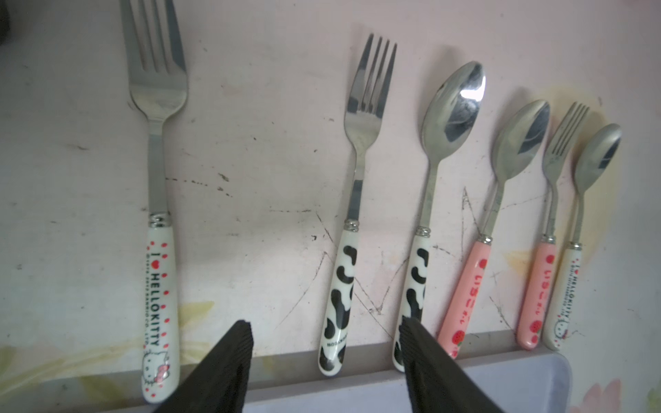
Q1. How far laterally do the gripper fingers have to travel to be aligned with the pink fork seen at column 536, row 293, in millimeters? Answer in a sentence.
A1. The side offset from the fingertips to the pink fork seen at column 536, row 293 works out to 165 mm to the right.

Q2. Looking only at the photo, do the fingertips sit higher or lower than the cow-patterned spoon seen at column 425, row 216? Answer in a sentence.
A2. In the photo, the fingertips appear lower than the cow-patterned spoon seen at column 425, row 216.

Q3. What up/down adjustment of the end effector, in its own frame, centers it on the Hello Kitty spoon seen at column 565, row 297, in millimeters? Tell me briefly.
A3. Shift 65 mm down.

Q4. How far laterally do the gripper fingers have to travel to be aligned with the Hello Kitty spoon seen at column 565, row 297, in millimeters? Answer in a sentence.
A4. The side offset from the fingertips to the Hello Kitty spoon seen at column 565, row 297 works out to 198 mm to the right.

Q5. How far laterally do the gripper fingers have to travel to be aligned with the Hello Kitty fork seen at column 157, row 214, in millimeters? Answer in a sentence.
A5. The side offset from the fingertips to the Hello Kitty fork seen at column 157, row 214 works out to 78 mm to the left.

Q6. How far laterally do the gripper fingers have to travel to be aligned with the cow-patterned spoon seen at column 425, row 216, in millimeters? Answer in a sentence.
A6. The side offset from the fingertips to the cow-patterned spoon seen at column 425, row 216 works out to 66 mm to the right.

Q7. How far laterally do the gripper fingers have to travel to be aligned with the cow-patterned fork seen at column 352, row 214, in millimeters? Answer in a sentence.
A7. The side offset from the fingertips to the cow-patterned fork seen at column 352, row 214 works out to 15 mm to the right.

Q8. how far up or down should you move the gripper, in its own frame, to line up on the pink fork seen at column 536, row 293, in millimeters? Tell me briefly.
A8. It's 54 mm down.

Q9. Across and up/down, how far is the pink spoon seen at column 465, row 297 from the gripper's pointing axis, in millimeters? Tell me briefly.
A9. Go 96 mm to the right and 40 mm down.

